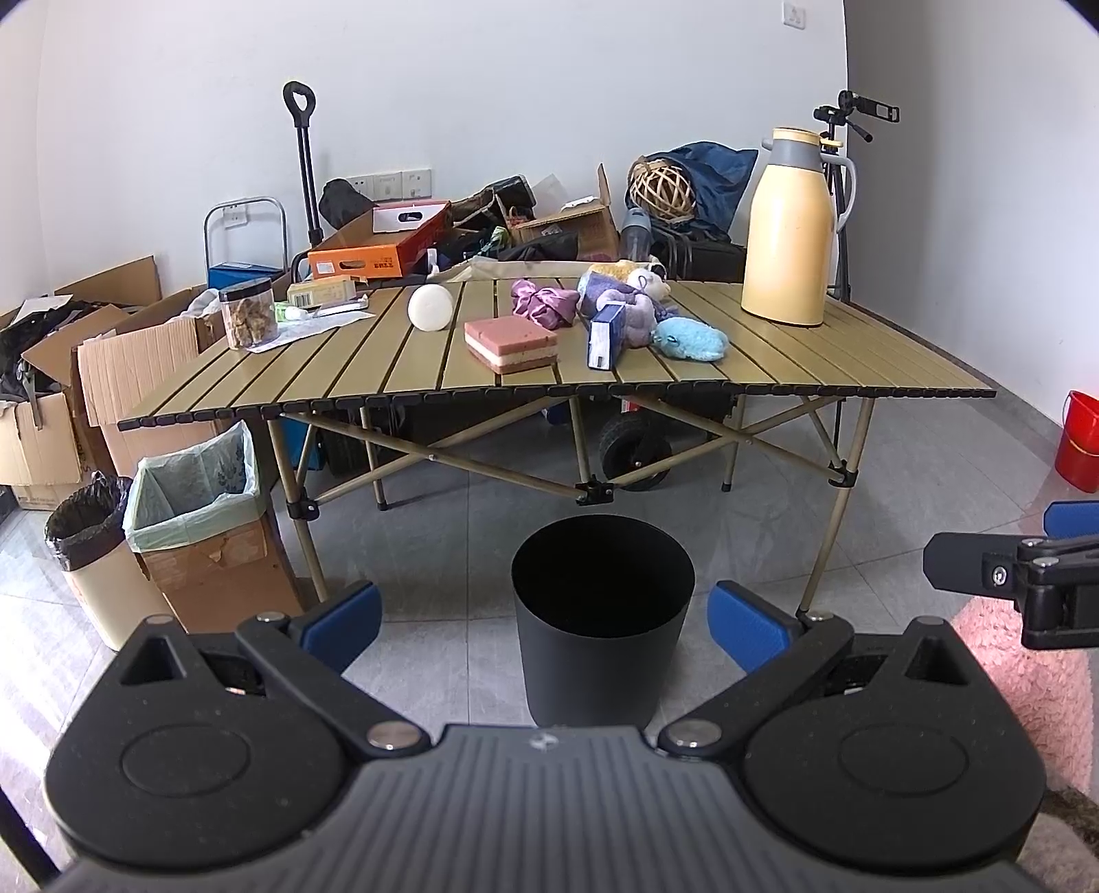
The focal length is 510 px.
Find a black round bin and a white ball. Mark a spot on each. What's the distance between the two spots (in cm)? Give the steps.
Black round bin: pixel (604, 619), depth ≈ 77.5 cm
White ball: pixel (431, 307), depth ≈ 65.4 cm
Difference in the image plane ≈ 51.7 cm
Depth difference = 77.5 - 65.4 = 12.1 cm
Straight-line distance = sqrt(difference in the image plane^2 + depth difference^2) = sqrt(51.7^2 + 12.1^2) = 53.1 cm
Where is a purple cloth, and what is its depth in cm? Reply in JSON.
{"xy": [541, 303], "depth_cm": 65.5}
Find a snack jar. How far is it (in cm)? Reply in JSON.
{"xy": [247, 313], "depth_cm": 64.8}
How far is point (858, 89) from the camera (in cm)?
175.6
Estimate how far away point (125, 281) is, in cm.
125.1
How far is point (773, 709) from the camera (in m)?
0.06
